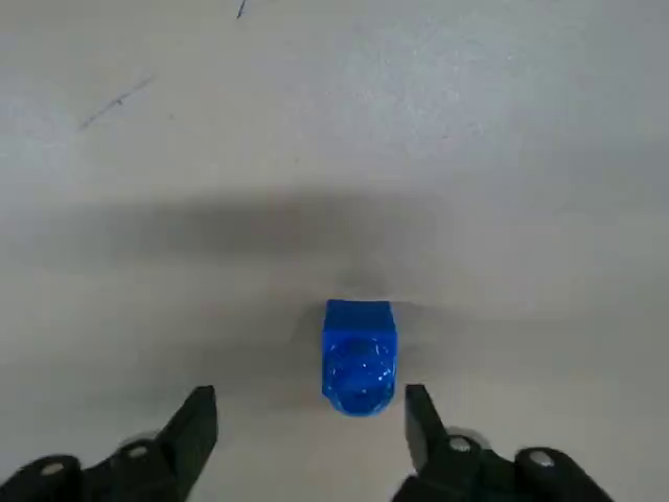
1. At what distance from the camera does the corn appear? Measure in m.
This photo doesn't show any corn.
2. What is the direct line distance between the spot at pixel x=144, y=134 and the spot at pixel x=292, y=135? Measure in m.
It comes to 0.067 meters.
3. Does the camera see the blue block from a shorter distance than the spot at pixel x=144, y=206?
yep
